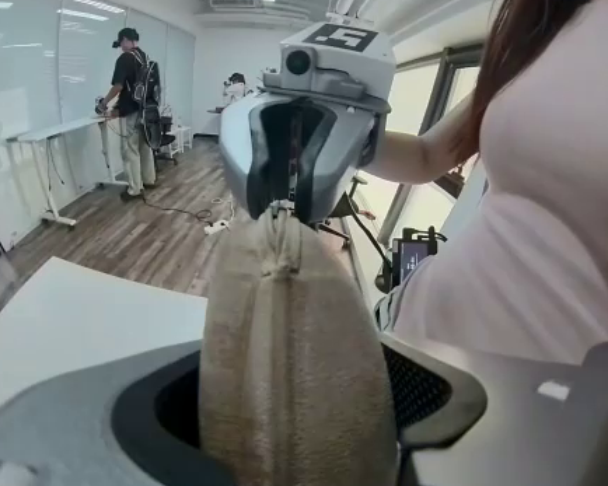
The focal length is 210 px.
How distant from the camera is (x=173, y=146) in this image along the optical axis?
3.430 m

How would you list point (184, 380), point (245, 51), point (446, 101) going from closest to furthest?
point (184, 380)
point (446, 101)
point (245, 51)

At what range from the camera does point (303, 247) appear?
8.9 centimetres

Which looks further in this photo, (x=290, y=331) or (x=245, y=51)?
(x=245, y=51)

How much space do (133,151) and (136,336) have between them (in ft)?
9.501

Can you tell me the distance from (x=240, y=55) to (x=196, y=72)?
108.3 cm

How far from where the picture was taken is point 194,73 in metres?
3.655

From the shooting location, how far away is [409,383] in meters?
0.071

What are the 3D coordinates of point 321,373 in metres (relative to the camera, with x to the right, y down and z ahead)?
(0.006, 0.047, 0.069)

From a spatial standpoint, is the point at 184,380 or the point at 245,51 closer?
the point at 184,380

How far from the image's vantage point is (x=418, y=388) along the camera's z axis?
0.067 metres

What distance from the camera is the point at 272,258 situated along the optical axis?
0.280ft

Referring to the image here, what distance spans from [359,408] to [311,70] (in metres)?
0.193

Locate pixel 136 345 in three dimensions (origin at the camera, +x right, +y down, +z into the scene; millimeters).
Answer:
(-269, 168, 271)

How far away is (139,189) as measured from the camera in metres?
2.305

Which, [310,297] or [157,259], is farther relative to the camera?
[157,259]

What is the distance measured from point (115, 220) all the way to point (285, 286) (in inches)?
106.48

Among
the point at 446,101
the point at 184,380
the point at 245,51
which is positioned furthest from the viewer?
the point at 245,51

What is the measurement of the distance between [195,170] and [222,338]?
3753 millimetres

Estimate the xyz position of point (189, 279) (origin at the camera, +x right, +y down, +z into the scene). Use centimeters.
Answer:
(-89.4, 29.2, 153.4)

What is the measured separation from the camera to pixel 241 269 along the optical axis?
3.34 inches

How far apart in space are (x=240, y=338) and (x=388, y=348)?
63 mm

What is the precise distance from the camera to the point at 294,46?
0.377 feet
